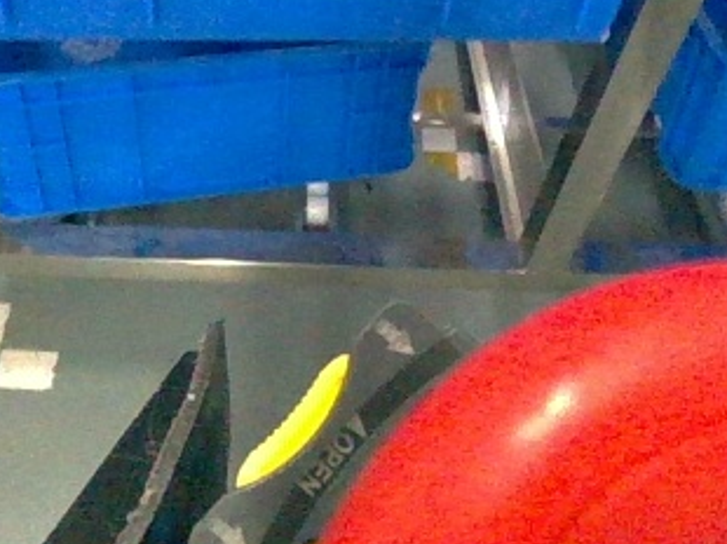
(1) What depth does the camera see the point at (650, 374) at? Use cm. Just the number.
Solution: 7.9
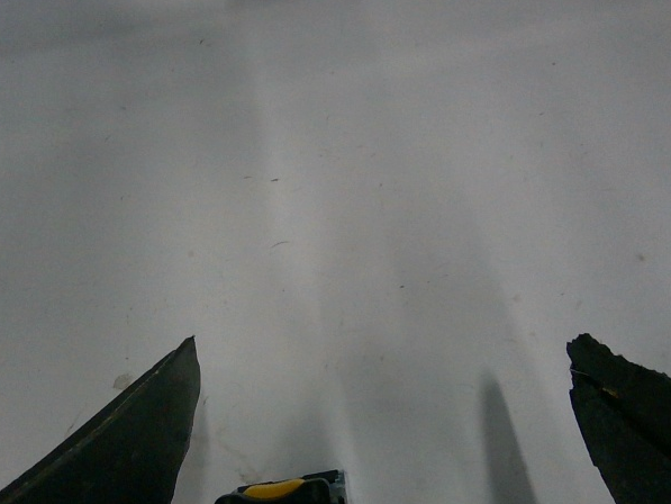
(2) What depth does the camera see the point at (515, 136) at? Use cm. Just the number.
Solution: 15.7
